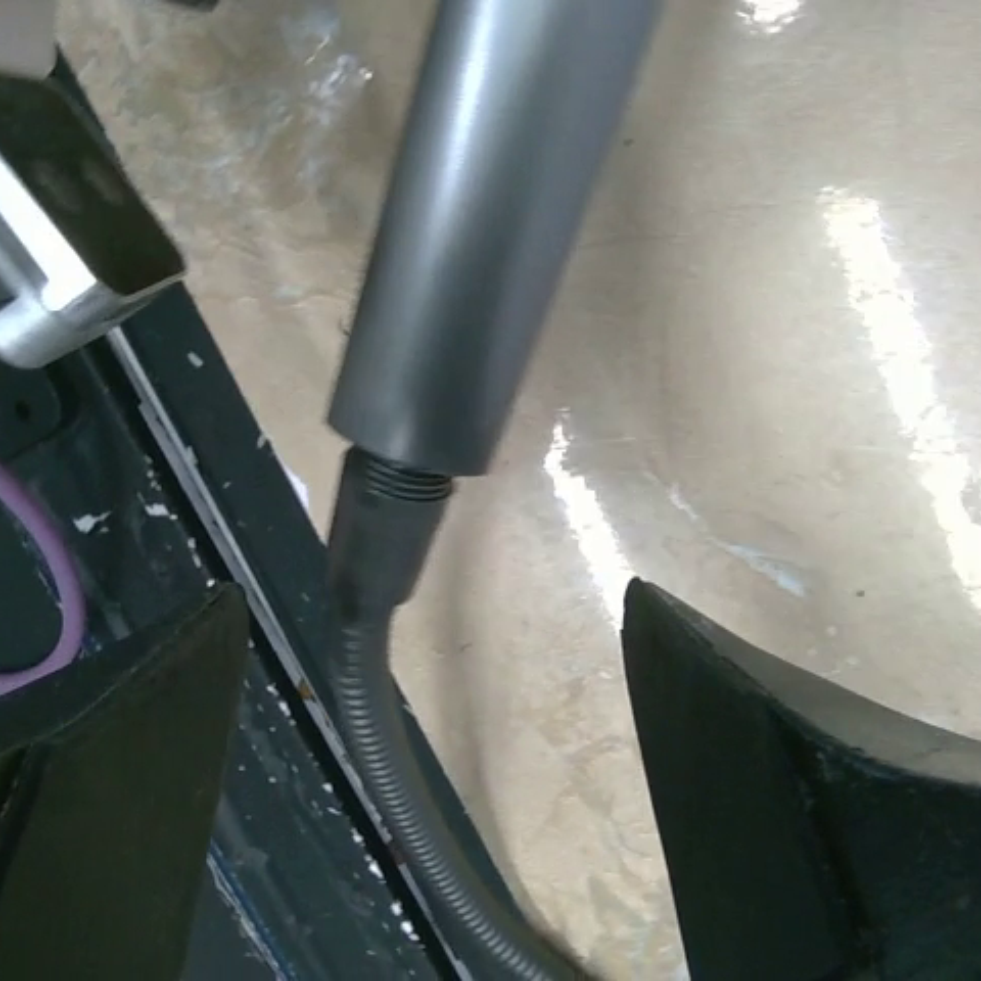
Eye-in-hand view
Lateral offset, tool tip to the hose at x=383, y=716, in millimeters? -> That's 11 mm to the left.
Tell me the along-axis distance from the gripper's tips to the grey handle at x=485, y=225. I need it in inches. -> Estimated 0.9 in.
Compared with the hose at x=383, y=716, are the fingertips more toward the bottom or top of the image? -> The fingertips are closer to the top edge than the hose at x=383, y=716.
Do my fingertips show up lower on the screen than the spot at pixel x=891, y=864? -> No.
